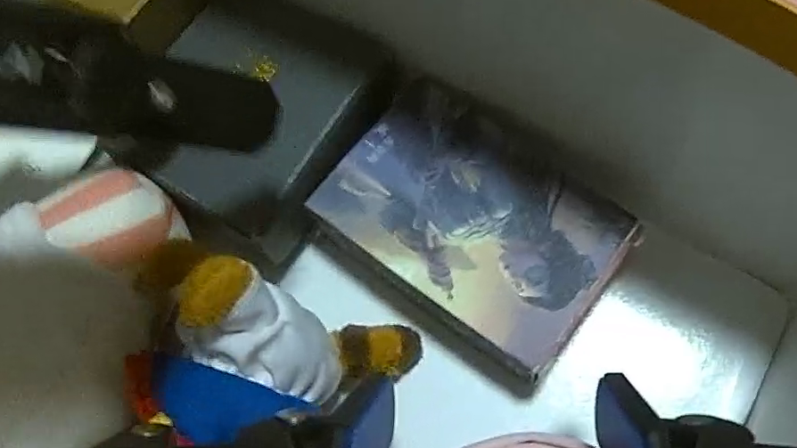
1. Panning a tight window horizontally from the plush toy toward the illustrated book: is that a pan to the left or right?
right
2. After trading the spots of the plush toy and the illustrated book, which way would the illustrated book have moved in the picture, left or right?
left
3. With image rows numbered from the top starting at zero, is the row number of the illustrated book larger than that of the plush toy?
no
